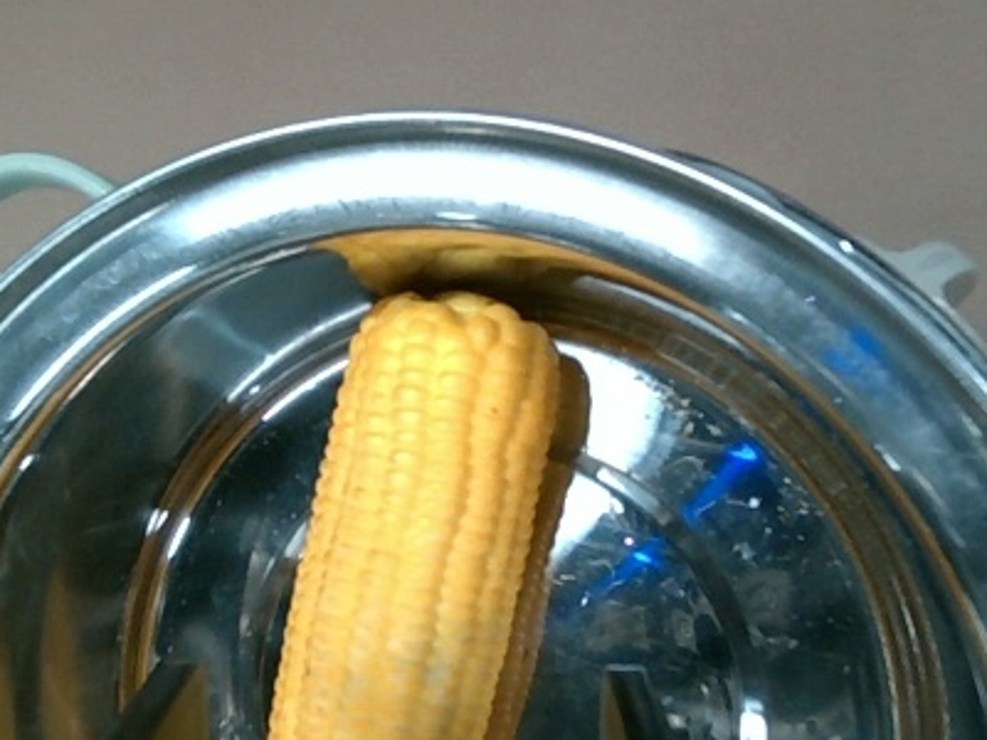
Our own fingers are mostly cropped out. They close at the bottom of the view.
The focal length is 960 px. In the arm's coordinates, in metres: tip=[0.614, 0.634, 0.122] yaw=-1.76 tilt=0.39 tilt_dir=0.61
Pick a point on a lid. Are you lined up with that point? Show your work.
Lid: at (825, 526)
Going straight down, the gripper lands at: (468, 676)
Gap right in the picture ≈ 0.073 m
Gap up in the picture ≈ 0.029 m
Picture right, in the arm's axes = (cos(yaw), sin(yaw)) = (cos(-1.76), sin(-1.76)) = (-0.188, -0.982)
Picture up, in the arm's axes = (-sin(yaw), cos(yaw)) = (0.982, -0.188)
Move = gap right × picture right + gap up × picture up = 0.073 × (-0.188, -0.982) + 0.029 × (0.982, -0.188) = (0.015, -0.077) m
Goal = tip + move = (0.614, 0.634) + (0.015, -0.077) = (0.629, 0.557) m
Length of the move = √(0.015² + (-0.077)²) = 0.078 m
Lined up (within 0.02 m)? 0.078 ≥ 0.02, so no
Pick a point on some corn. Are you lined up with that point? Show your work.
Corn: at (420, 583)
Going straight down, the gripper lands at: (468, 676)
Gap right in the picture ≈ -0.008 m
Gap up in the picture ≈ 0.020 m
Picture right, in the arm's axes = (cos(yaw), sin(yaw)) = (cos(-1.76), sin(-1.76)) = (-0.188, -0.982)
Picture up, in the arm's axes = (-sin(yaw), cos(yaw)) = (0.982, -0.188)
Move = gap right × picture right + gap up × picture up = -0.008 × (-0.188, -0.982) + 0.020 × (0.982, -0.188) = (0.021, 0.004) m
Goal = tip + move = (0.614, 0.634) + (0.021, 0.004) = (0.635, 0.638) m
Length of the move = √(0.021² + 0.004²) = 0.021 m
Lined up (within 0.02 m)? 0.021 ≥ 0.02, so no
